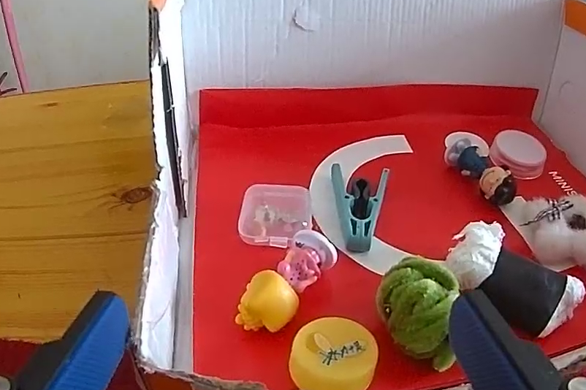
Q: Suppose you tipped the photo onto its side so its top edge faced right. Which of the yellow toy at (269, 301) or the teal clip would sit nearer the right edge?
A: the teal clip
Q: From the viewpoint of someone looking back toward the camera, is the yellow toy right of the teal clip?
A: yes
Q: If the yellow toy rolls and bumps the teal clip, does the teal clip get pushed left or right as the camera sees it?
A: right
